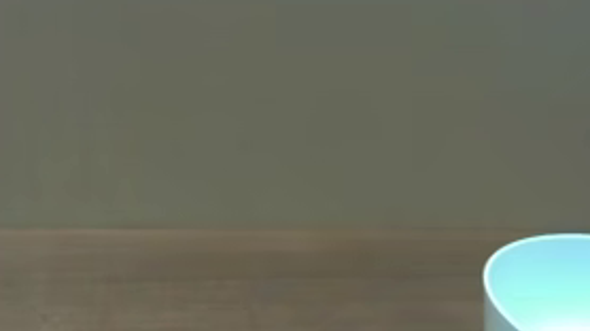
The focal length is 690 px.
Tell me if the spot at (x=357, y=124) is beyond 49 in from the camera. no
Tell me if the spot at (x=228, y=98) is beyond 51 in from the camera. no
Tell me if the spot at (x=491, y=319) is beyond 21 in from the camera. no
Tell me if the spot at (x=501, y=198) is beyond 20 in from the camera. yes
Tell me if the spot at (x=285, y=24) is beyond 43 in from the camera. no
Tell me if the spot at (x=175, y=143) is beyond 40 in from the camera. no
